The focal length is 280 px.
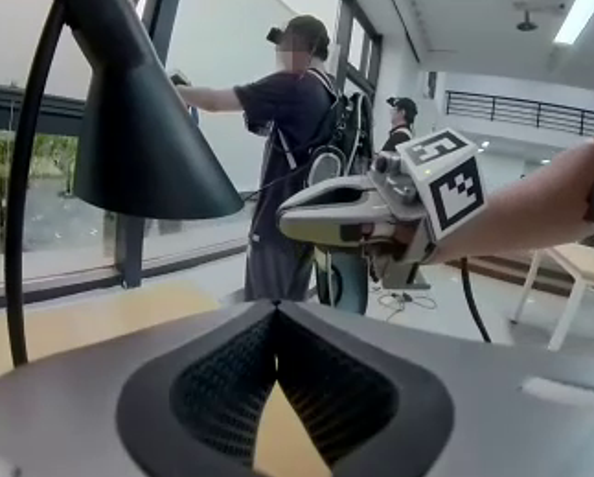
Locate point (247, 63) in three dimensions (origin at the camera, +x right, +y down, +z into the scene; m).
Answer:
(-0.272, -0.965, 1.318)

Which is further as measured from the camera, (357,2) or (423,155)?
(357,2)

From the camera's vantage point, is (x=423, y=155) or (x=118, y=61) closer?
(x=118, y=61)

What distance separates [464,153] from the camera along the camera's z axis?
0.678 feet

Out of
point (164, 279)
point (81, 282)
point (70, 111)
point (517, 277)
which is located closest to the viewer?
point (70, 111)

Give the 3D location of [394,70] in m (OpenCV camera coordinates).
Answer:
(1.206, -1.910, 2.797)

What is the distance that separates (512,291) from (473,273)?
0.555 meters

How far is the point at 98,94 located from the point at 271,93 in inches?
31.77

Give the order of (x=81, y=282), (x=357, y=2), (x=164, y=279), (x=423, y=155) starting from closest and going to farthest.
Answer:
(x=423, y=155), (x=81, y=282), (x=164, y=279), (x=357, y=2)

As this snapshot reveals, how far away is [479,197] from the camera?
0.230 meters

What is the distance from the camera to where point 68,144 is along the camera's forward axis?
814 millimetres

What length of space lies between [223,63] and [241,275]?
3.814ft

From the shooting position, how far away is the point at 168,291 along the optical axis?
60.8 centimetres

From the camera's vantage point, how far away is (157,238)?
4.343ft

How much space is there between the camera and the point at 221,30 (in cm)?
108.7

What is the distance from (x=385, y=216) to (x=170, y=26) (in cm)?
110.3

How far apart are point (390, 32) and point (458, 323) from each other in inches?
122.96

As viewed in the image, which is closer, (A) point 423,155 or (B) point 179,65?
(A) point 423,155

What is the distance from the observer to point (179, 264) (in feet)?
4.529

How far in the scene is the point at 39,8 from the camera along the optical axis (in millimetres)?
507

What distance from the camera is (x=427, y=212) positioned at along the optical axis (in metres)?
0.229

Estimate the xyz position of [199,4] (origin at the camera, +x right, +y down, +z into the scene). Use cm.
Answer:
(-44.4, -105.0, 92.3)

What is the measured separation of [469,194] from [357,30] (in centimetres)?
302.3
